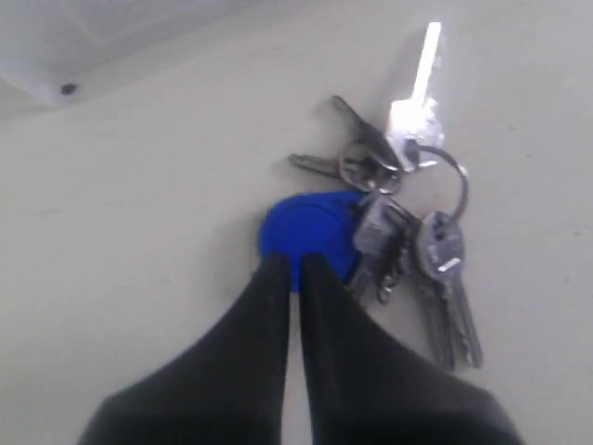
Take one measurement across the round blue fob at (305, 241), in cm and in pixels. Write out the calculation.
Physical size ≈ 3.0 cm
Edge pixels: (257, 241), (353, 241)
Size in the image = 353 - 257 = 96 px
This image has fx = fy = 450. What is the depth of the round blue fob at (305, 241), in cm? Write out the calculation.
Distance = focal length · physical size / size in the image = 450 · 3.0 / 96 = 14.1 cm
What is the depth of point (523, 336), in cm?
15.5
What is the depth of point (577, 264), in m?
0.159
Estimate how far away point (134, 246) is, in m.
0.149
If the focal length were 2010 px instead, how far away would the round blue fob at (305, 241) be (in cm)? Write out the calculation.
Distance = focal length · physical size / size in the image = 2010 · 3.0 / 96 = 62.8 cm
